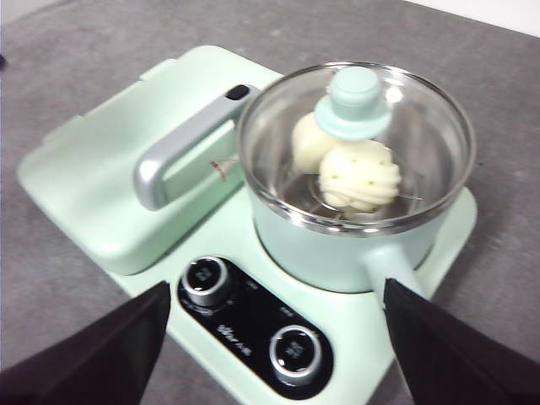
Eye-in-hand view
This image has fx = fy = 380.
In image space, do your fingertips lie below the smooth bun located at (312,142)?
Yes.
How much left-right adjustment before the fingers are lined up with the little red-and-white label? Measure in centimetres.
With respect to the gripper tips, the lateral displacement of the little red-and-white label is 4.8 centimeters to the left.
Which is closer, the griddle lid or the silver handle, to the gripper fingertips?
Of the griddle lid and the silver handle, the one with less distance to the fingertips is the silver handle.
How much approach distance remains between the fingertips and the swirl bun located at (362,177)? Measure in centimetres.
The forward offset of the swirl bun located at (362,177) from the gripper's fingertips along the tool axis is 14.3 centimeters.
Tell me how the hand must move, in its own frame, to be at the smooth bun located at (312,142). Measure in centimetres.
To touch the smooth bun located at (312,142), the robot must shift its gripper 2.7 centimeters to the right, 0.8 centimeters up and 18.6 centimeters forward.
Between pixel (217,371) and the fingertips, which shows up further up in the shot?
The fingertips are further up in the shot.
